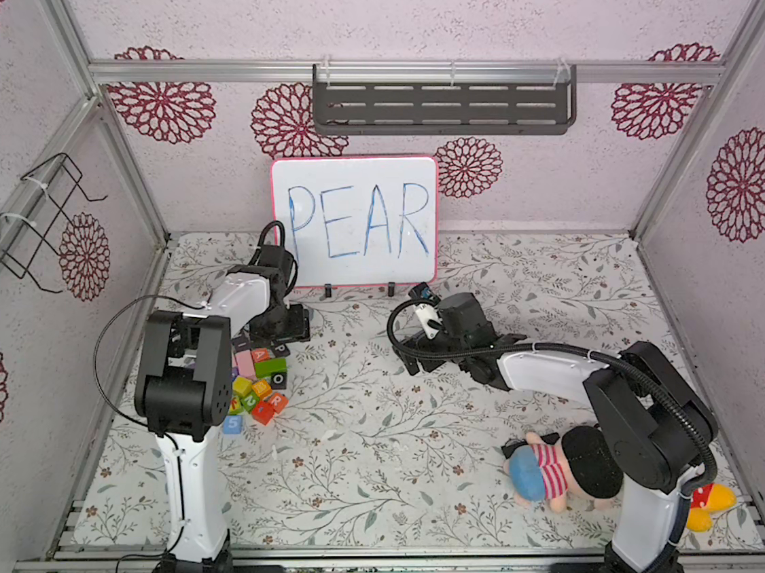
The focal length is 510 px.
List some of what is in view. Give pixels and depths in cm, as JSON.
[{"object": "yellow plush toy red dress", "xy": [708, 499], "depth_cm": 79.4}, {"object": "pink framed whiteboard", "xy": [349, 222], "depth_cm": 107.0}, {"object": "striped plush doll", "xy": [572, 468], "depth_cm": 80.6}, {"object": "long green block", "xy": [264, 368], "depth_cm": 99.5}]
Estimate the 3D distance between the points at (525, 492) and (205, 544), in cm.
48.6
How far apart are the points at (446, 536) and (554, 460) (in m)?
0.212
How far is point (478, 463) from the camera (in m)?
0.887
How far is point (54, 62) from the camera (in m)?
0.882
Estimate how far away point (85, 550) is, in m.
0.820
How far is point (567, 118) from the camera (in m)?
0.944
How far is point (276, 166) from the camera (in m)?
1.042
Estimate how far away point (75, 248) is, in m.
0.938
